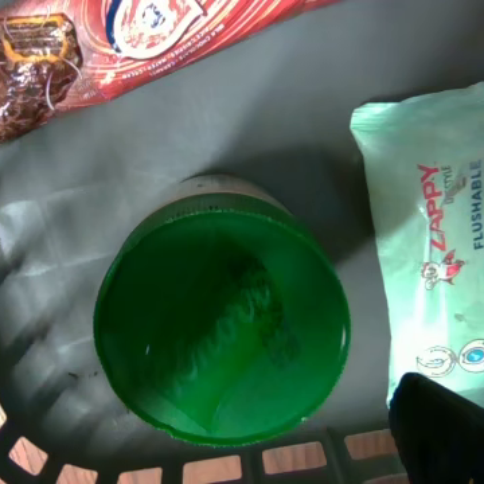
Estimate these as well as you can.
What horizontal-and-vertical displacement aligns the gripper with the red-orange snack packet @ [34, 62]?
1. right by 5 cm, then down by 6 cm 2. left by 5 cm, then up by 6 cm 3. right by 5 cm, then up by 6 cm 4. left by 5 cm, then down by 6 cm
2

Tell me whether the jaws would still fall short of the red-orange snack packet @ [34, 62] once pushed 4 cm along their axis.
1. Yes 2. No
1

